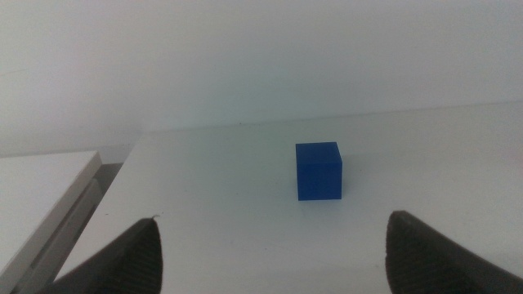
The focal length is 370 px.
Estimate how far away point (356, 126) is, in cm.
59.3
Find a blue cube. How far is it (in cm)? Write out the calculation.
Position in the image: (318, 171)
Edge pixels: (318, 143), (320, 199)
Size in pixels = √((320 − 318)² + (199 − 143)²) = 56 px
Physical size ≈ 6.6 cm
Distance = focal length × physical size ÷ size in pixels = 370 × 6.6 ÷ 56 = 43.6 cm
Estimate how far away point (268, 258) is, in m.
0.357
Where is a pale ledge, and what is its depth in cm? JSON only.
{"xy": [49, 192], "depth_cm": 50.2}
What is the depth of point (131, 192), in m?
0.483
